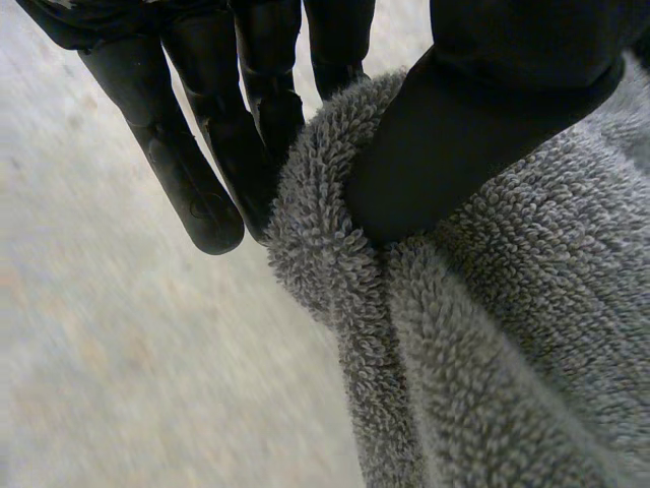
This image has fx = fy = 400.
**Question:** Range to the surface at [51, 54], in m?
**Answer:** 0.628 m

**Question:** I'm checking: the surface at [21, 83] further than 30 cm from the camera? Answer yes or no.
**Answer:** yes

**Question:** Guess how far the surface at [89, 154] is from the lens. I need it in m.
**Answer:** 0.610 m

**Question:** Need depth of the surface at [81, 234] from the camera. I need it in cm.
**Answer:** 58.4 cm

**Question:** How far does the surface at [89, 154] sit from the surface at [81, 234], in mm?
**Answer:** 127 mm

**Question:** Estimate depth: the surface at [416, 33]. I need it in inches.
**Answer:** 30.9 in

